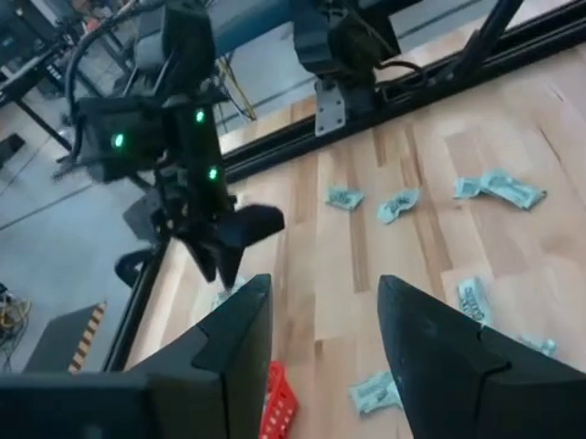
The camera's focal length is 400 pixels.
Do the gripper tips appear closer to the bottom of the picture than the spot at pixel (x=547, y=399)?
No.
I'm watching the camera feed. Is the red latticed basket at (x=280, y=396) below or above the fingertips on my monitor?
Below.
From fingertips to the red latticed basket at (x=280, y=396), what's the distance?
About 0.245 metres.
